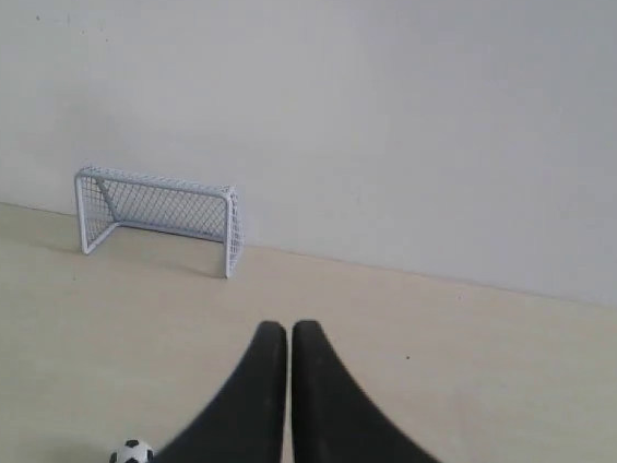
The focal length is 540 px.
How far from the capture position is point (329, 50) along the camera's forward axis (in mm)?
606

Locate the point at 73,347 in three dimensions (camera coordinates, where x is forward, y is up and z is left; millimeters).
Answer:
(568, -122, 247)

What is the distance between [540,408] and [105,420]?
0.425 m

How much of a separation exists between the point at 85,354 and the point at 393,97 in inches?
17.28

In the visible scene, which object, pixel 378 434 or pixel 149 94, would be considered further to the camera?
pixel 149 94

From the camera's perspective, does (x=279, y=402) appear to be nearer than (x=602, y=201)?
Yes

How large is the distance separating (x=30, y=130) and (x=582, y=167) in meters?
0.708

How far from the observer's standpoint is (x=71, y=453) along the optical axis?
46.5 cm

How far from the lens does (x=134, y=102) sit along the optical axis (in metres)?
0.682

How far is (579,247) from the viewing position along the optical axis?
0.684 m

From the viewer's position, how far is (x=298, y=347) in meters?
0.103

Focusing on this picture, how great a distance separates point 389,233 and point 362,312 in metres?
0.119

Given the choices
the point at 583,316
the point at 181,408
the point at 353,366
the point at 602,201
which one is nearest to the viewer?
the point at 181,408

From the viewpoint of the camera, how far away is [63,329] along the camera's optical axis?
0.590 m

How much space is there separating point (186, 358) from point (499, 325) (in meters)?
0.377

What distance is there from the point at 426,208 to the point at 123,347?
1.302 ft

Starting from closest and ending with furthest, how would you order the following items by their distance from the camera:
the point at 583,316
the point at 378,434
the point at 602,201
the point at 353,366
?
the point at 378,434 → the point at 353,366 → the point at 602,201 → the point at 583,316

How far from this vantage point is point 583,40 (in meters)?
0.560

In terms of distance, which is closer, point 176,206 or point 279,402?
point 279,402

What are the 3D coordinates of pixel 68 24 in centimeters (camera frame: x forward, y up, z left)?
(64.3, 25.1, 29.1)

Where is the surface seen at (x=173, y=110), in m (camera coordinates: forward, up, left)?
(0.679, 0.154, 0.172)

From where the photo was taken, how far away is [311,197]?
0.711 meters

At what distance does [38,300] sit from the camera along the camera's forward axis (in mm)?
627
